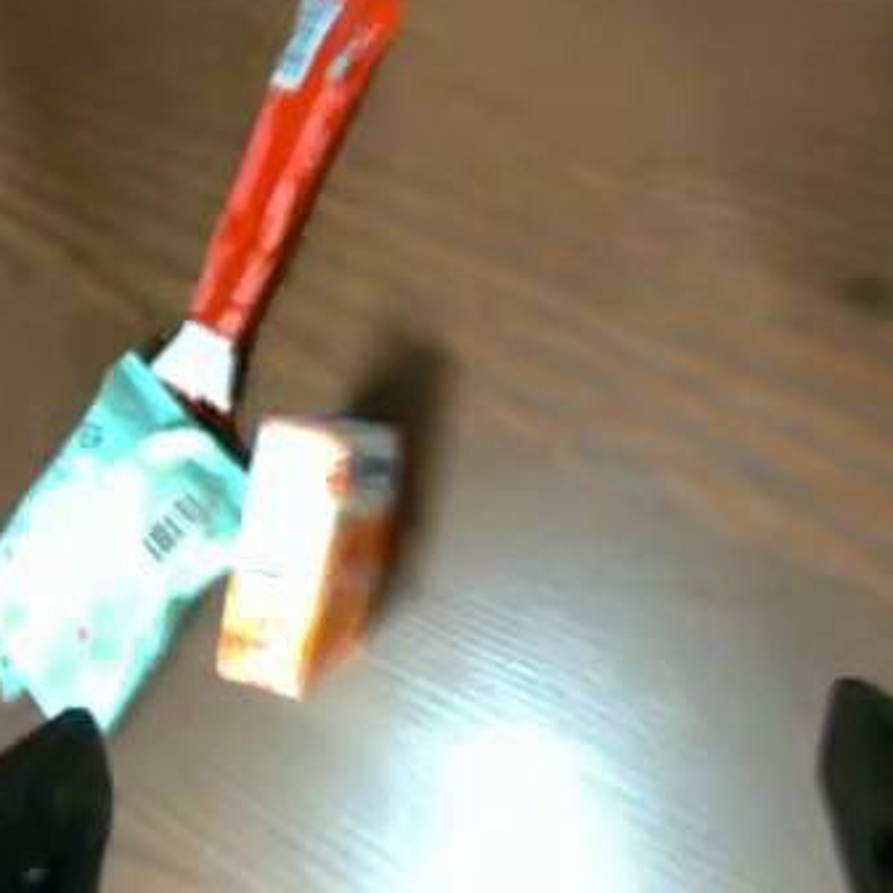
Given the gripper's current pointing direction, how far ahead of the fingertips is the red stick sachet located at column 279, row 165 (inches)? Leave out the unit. 8.8
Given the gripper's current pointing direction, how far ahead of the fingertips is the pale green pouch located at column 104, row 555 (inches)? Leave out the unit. 7.0
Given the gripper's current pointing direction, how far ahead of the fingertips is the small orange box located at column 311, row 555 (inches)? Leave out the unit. 5.0
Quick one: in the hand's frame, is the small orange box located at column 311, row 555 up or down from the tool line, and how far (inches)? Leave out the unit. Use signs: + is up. -2.0
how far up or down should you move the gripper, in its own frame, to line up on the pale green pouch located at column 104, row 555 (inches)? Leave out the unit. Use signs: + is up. -3.2
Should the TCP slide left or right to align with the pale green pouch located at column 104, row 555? left
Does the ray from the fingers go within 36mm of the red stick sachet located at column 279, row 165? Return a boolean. false
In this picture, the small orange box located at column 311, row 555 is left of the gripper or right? left
